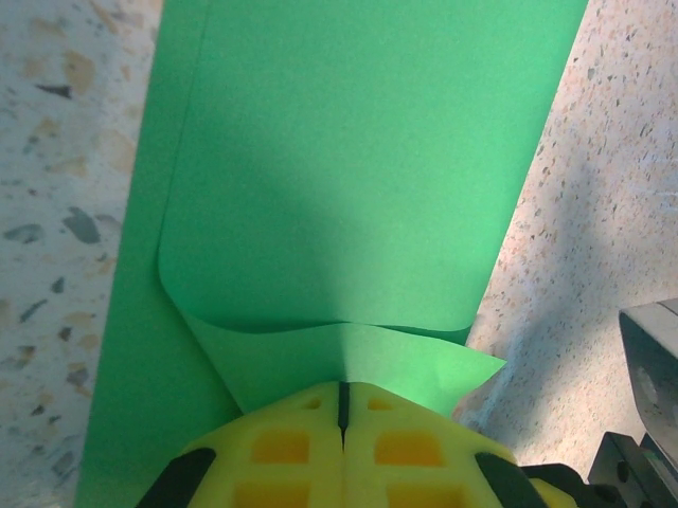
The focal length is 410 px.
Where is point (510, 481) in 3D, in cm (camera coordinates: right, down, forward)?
(2.3, 3.1, 5.5)

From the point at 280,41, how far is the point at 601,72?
113 millimetres

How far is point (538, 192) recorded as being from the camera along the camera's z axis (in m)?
0.12

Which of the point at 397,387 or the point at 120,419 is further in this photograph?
the point at 397,387

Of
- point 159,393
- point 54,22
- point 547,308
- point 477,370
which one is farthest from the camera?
point 547,308

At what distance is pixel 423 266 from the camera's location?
10.0 cm

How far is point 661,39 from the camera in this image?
0.15 metres

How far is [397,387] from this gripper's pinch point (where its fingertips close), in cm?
2.2

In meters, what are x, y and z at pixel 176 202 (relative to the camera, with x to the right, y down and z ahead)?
(-0.023, -0.007, 0.059)

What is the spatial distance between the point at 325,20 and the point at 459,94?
0.04 metres

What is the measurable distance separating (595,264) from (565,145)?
3.02 inches

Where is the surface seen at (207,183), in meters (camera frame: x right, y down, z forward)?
(-0.019, -0.010, 0.061)

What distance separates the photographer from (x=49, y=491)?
0.06 m

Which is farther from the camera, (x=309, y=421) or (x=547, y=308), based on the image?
(x=547, y=308)

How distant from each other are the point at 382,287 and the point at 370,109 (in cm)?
3.9

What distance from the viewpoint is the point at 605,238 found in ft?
0.57

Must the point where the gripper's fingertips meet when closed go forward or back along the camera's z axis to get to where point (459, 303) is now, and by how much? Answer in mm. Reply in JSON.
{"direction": "forward", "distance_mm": 23}

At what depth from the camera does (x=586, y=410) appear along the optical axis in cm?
25.3

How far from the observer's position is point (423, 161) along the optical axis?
8.8 centimetres

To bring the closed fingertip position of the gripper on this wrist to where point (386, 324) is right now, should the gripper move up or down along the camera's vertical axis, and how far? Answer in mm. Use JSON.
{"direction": "up", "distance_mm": 17}

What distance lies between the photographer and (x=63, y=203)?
0.05 metres

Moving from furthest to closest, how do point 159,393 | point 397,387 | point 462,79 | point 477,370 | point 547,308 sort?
1. point 547,308
2. point 477,370
3. point 397,387
4. point 462,79
5. point 159,393

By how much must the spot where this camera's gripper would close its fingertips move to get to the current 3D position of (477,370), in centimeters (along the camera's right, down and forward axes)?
(4.4, 0.5, 4.3)

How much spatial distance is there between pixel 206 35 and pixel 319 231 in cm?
3.6

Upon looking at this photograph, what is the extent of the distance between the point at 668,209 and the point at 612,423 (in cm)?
19.1

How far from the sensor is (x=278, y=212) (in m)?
0.07

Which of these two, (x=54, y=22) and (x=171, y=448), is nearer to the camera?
(x=54, y=22)
